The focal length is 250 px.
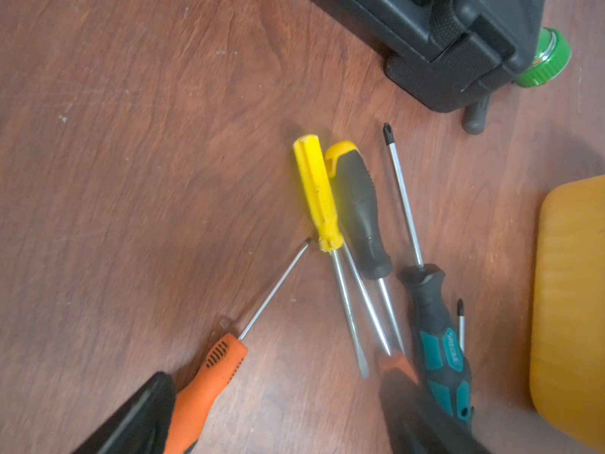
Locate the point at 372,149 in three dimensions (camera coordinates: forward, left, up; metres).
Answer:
(0.200, -0.052, 0.055)

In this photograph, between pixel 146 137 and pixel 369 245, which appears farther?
pixel 369 245

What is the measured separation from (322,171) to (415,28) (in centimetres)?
9.9

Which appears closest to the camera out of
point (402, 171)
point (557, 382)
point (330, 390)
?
point (330, 390)

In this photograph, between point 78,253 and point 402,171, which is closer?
point 78,253

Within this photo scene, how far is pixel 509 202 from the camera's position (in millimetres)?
267

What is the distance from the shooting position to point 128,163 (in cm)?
12.9

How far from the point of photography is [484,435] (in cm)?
23.8

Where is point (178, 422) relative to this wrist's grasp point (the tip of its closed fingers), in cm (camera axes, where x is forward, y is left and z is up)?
(2.3, 5.2, -3.7)

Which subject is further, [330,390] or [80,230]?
[330,390]

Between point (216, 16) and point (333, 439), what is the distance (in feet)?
0.88

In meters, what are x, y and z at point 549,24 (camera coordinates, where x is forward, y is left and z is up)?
(0.312, -0.270, 0.209)

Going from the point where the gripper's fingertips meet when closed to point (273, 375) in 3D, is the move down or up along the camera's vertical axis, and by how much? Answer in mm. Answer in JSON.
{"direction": "down", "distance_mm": 36}

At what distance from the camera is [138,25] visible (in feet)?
0.44

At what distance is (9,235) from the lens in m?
0.11

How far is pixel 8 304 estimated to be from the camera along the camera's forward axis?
105 millimetres

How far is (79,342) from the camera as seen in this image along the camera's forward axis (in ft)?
0.38

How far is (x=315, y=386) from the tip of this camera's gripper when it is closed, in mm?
92

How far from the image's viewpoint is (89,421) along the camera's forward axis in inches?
4.55

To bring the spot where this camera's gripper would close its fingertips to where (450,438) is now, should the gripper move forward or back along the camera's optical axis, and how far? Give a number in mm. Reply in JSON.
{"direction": "back", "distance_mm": 30}

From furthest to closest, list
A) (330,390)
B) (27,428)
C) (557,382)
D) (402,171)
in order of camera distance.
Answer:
(557,382), (402,171), (330,390), (27,428)

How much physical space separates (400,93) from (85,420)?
28.4 cm

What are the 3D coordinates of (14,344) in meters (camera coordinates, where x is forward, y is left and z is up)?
(0.105, 0.134, -0.051)

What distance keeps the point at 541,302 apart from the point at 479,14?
0.24 metres

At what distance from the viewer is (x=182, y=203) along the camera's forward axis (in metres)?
0.14

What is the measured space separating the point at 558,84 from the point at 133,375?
1.550ft

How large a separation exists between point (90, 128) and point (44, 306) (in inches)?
3.37
